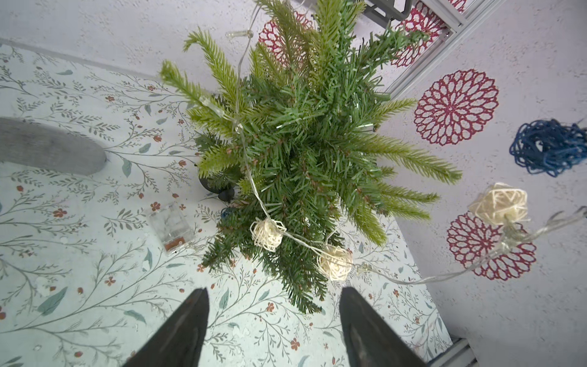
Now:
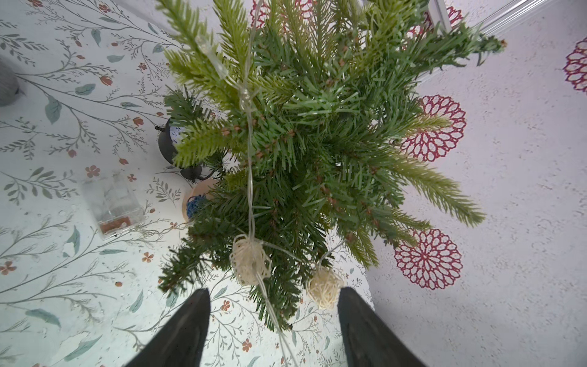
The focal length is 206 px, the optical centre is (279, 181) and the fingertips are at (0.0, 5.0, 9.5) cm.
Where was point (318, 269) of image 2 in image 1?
[326, 246]
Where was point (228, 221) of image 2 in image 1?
[249, 219]
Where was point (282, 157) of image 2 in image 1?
[272, 159]
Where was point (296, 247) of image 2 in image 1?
[304, 232]
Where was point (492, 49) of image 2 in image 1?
[418, 39]
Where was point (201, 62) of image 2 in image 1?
[206, 111]
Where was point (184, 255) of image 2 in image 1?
[218, 244]
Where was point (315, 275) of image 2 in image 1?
[323, 251]
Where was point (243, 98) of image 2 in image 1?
[235, 126]
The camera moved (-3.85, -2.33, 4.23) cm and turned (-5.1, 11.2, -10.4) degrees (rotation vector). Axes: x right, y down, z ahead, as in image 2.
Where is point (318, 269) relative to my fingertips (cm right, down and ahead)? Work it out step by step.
Match in image 1: (326, 246)
Lens distortion: small
With the camera's turn undone = (326, 246) rotated by (5.1, -11.2, 10.4) degrees = (274, 229)
Shift in x = 274 - 318 = -44 px
Pixels from centre = 274 - 279 = -5 px
Depth = (focal length × move right - pixels from centre × move ahead) / shift = (206 × (-3.85) - (-5) × 4.23) / (-44) = (-793.1 - (-21.15)) / (-44) = -771.95 / (-44) = 17.5 cm
Right of the camera ≈ 3.3 cm
Down from the camera ≈ 7.0 cm
Offset = (right, down, depth) - fingertips = (3.3, 7.0, 17.5) - (0.0, 5.0, 9.5) = (3.3, 2.0, 8.0) cm
Between the fingers? no
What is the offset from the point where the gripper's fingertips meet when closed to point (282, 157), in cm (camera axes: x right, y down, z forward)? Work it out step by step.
Match in image 1: (272, 159)
Lens distortion: small
With the camera's turn undone = (272, 159) rotated by (5.1, -11.2, 10.4) degrees = (237, 135)
Shift in x = 237 - 282 = -45 px
Pixels from centre = 237 - 279 = -42 px
Depth = (focal length × move right - pixels from centre × move ahead) / shift = (206 × (-3.85) - (-42) × 4.23) / (-45) = (-793.1 - (-177.66)) / (-45) = -615.44 / (-45) = 13.7 cm
Right of the camera = (x - centre x) × depth / focal length = (282 - 279) × 13.7 / 206 = 0.2 cm
Down from the camera = (y - centre y) × depth / focal length = (157 - 181) × 13.7 / 206 = -1.6 cm
Offset = (right, down, depth) - fingertips = (0.2, -1.6, 13.7) - (0.0, 5.0, 9.5) = (0.2, -6.6, 4.2) cm
Between the fingers? no
